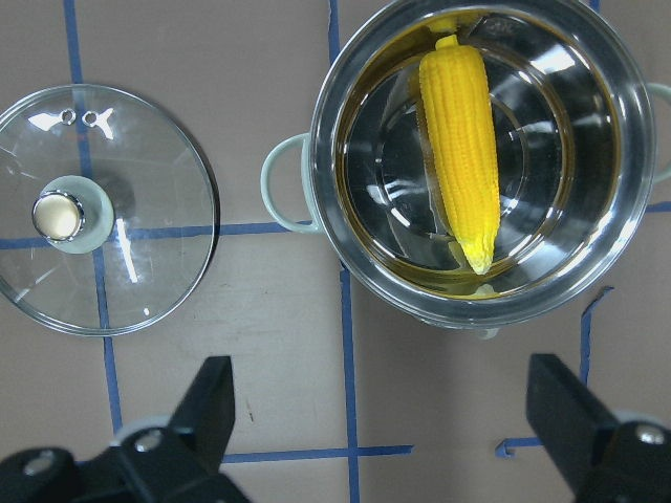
From one end to the other, the yellow corn is roughly 0.187 m.
A grasp on the yellow corn requires a jaw opening of about 0.047 m.
The distance from the camera to the yellow corn is 0.372 m.
